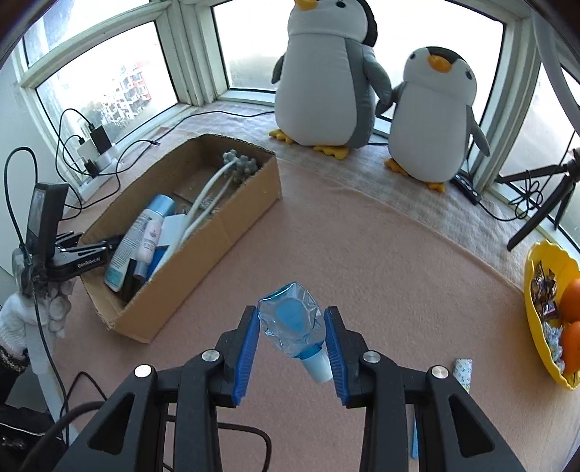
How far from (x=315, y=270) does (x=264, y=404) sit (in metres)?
0.145

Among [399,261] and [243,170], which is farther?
[243,170]

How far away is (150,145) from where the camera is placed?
1.524 ft

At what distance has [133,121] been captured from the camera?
47.4cm

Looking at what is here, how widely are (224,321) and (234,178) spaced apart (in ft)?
0.623

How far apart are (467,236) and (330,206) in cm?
20.0

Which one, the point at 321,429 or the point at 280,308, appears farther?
the point at 321,429

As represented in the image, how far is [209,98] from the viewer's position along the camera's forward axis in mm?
563

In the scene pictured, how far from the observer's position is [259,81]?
19.71 inches

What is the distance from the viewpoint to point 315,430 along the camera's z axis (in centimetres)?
14.5

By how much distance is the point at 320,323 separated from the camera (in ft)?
0.364

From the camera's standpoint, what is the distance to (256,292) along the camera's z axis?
229mm

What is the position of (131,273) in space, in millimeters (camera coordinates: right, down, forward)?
(-183, 40, 219)

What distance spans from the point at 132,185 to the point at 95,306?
18.2cm

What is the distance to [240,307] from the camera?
0.724ft

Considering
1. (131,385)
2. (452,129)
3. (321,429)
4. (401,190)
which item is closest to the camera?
(131,385)

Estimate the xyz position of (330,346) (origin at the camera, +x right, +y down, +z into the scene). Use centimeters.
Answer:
(1.8, 4.8, 9.1)

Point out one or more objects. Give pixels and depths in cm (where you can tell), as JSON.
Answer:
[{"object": "small clear bottle", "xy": [292, 328]}, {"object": "pink felt mat", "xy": [383, 255], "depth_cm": 24.2}, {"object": "cardboard box", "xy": [223, 233], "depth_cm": 23.1}]
